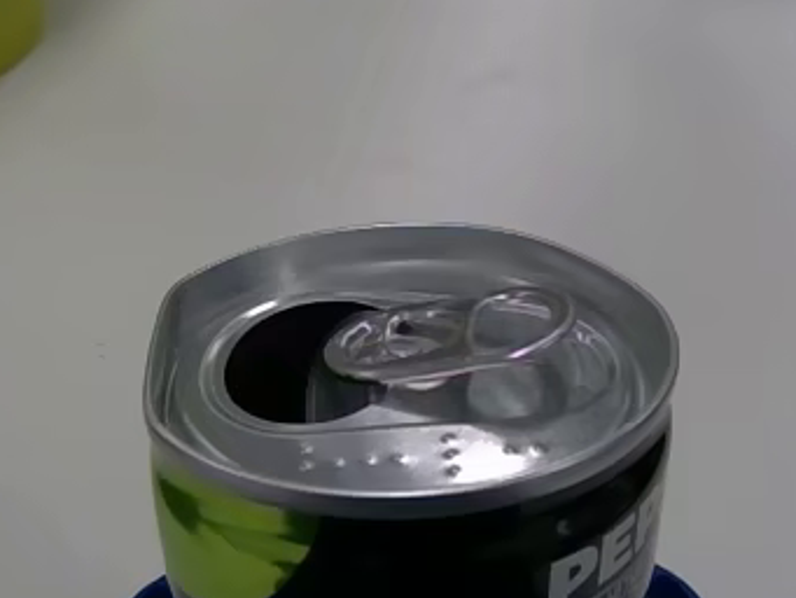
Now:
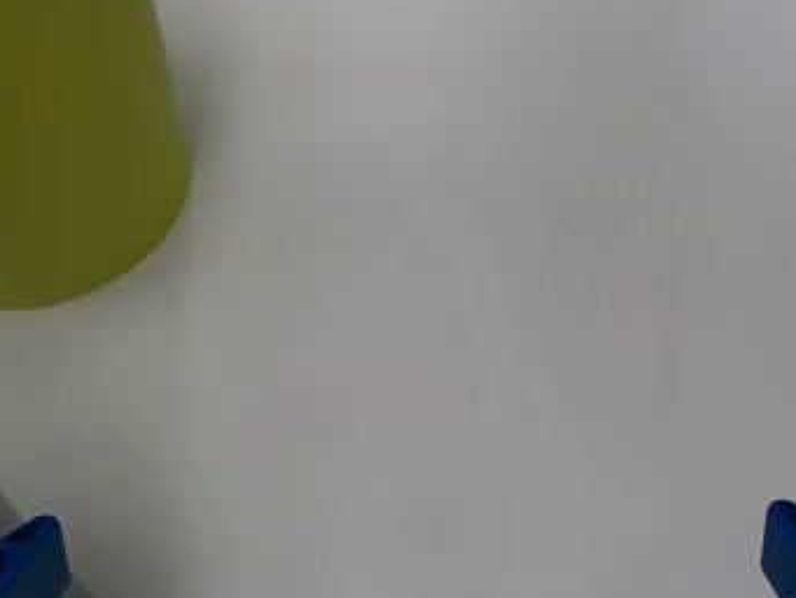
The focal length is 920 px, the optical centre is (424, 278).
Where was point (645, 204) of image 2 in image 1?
[635, 198]
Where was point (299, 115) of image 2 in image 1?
[203, 29]
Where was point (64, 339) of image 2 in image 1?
out of view
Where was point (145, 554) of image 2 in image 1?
out of view
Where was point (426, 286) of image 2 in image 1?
[273, 221]
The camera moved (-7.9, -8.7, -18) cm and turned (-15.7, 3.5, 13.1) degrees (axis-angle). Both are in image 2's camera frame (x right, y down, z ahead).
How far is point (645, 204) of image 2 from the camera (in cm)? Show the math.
Same point in image 1: (635, 198)
Lens distortion: small
Corrected for the turn = (635, 198) rotated by (15.7, -3.5, -13.1) degrees = (535, -108)
Parallax in y = -108 − 204 = -312 px
Pixels from centre = -108 − 278 = -386 px
Depth = (focal length × move down − pixels from centre × move ahead) / parallax = (920 × (-8.7) − (-386) × (-18)) / (-312) = (-8004 − 6948) / (-312) = -14952 / (-312) = 47.9 cm
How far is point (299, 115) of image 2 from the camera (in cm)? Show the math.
Same point in image 1: (203, 29)
Lens distortion: small
Corrected for the turn = (203, 29) rotated by (15.7, -3.5, -13.1) degrees = (24, -202)
Parallax in y = -202 − 115 = -317 px
Pixels from centre = -202 − 278 = -480 px
Depth = (focal length × move down − pixels from centre × move ahead) / parallax = (920 × (-8.7) − (-480) × (-18)) / (-317) = (-8004 − 8640) / (-317) = -16644 / (-317) = 52.5 cm
